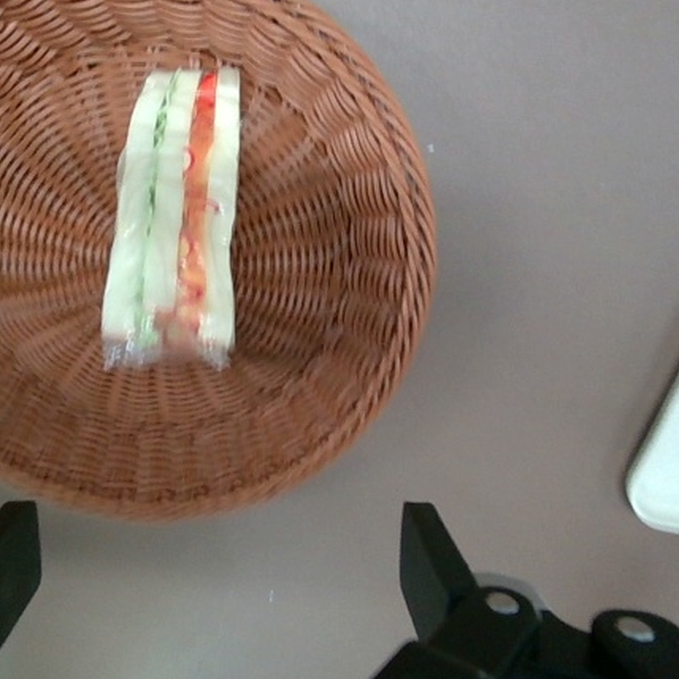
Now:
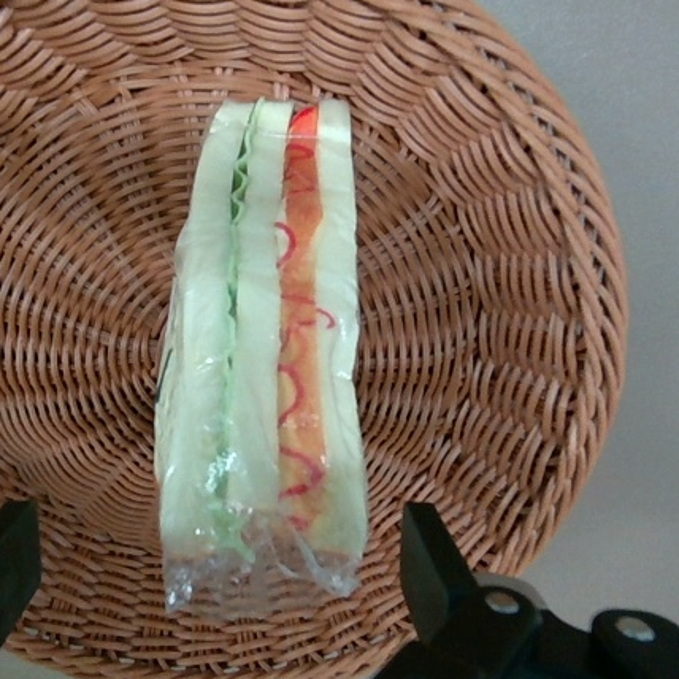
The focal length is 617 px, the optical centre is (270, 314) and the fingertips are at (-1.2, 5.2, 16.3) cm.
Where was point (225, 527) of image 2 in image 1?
[140, 318]
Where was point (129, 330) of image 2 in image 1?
[92, 242]
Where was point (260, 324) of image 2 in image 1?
[169, 209]
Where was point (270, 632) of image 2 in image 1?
[206, 467]
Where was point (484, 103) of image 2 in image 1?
[322, 66]
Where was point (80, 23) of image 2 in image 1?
[49, 17]
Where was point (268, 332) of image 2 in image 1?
[174, 214]
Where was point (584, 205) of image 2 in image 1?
[396, 135]
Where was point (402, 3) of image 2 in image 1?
[257, 0]
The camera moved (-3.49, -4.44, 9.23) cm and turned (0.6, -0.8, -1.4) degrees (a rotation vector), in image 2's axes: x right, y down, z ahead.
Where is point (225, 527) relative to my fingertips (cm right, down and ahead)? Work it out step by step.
In image 1: (140, 318)
Lens distortion: small
Corrected for the turn = (140, 318) rotated by (-0.6, 0.8, 1.4) degrees = (149, 321)
Disparity in y = 321 - 527 = -206 px
Pixels from centre = 321 - 314 = 7 px
Depth = (focal length * move down - pixels from centre * move ahead) / disparity = (617 * (-4.44) - 7 * 9.23) / (-206) = (-2739.48 - 64.61) / (-206) = -2804.09 / (-206) = 13.6 cm
Right of the camera = (x - centre x) * depth / focal length = (225 - 270) * 13.6 / 617 = -1.0 cm
Down from the camera = (y - centre y) * depth / focal length = (527 - 314) * 13.6 / 617 = 4.7 cm
Offset = (right, down, depth) - fingertips = (-1.0, 4.7, 13.6) - (-1.2, 5.2, 16.3) = (0.2, -0.5, -2.7) cm
Between the fingers? maybe
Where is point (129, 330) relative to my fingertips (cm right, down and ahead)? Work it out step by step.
In image 1: (92, 242)
Lens distortion: small
Corrected for the turn = (92, 242) rotated by (-0.6, 0.8, 1.4) degrees = (103, 245)
Disparity in y = 245 - 330 = -85 px
Pixels from centre = 245 - 314 = -69 px
Depth = (focal length * move down - pixels from centre * move ahead) / disparity = (617 * (-4.44) - (-69) * 9.23) / (-85) = (-2739.48 - (-636.87)) / (-85) = -2102.61 / (-85) = 24.7 cm
Right of the camera = (x - centre x) * depth / focal length = (129 - 270) * 24.7 / 617 = -5.6 cm
Down from the camera = (y - centre y) * depth / focal length = (330 - 314) * 24.7 / 617 = 0.6 cm
Offset = (right, down, depth) - fingertips = (-5.6, 0.6, 24.7) - (-1.2, 5.2, 16.3) = (-4.4, -4.6, 8.4) cm
Between the fingers? no
